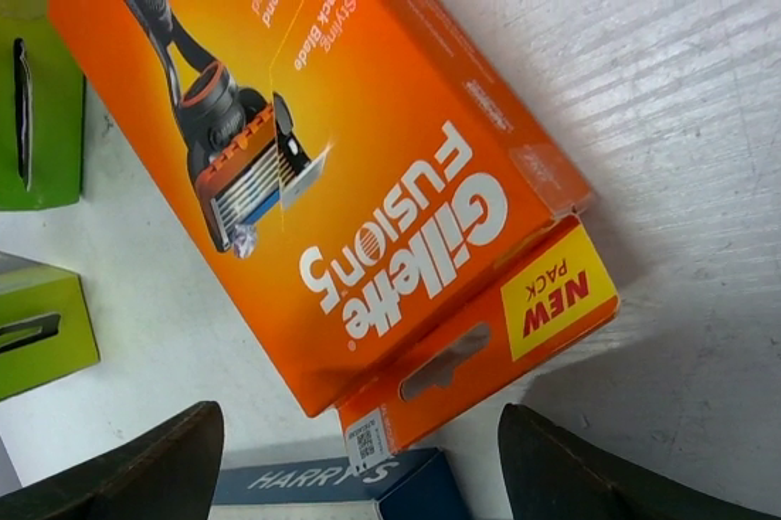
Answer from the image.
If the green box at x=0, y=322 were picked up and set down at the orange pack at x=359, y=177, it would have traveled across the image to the right.
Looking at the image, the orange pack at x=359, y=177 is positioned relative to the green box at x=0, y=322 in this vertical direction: up.
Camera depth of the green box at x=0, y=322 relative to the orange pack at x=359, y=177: farther.
